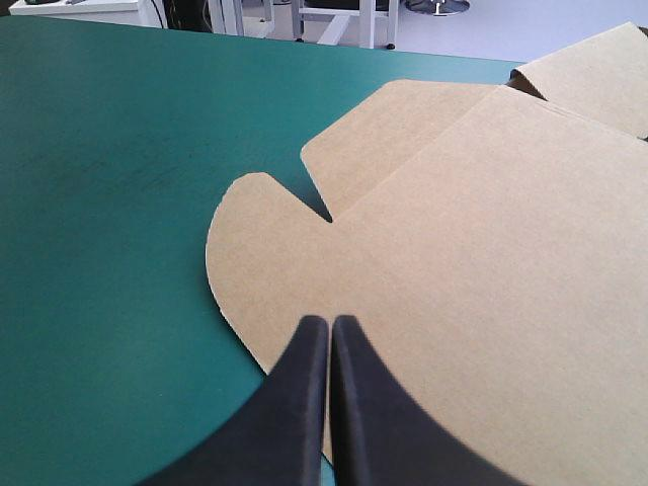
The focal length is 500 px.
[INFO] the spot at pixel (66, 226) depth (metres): 0.41
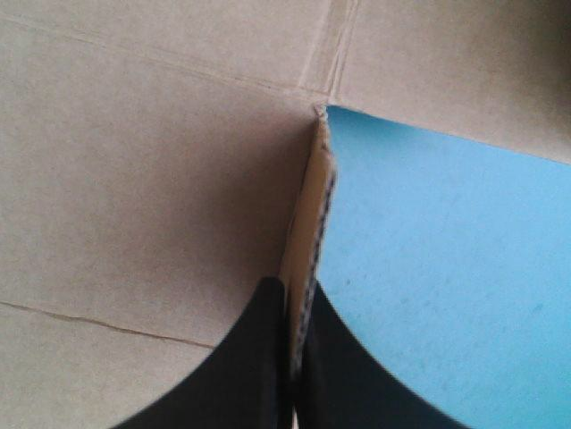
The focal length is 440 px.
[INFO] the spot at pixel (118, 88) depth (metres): 0.19
